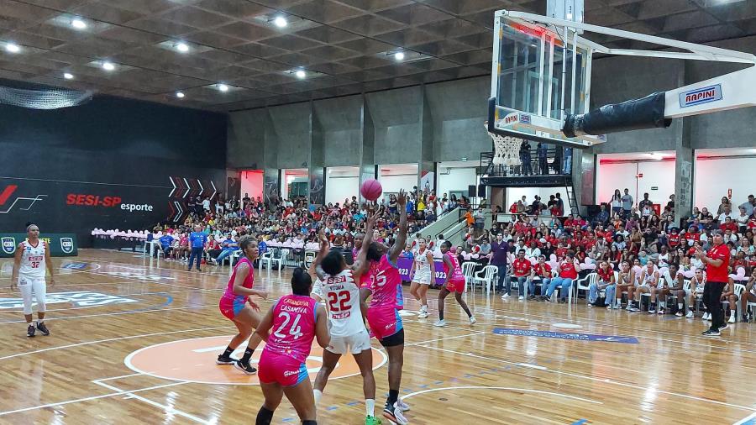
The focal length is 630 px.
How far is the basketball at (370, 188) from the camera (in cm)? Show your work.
Endpoints: (371, 178), (371, 201)
Physical size ≈ 24.8 cm
Apparent size = 201 − 178 = 23 px
Distance from the camera = focal length × physical size ÷ apparent size = 630 × 24.8 ÷ 23 = 679.3 cm
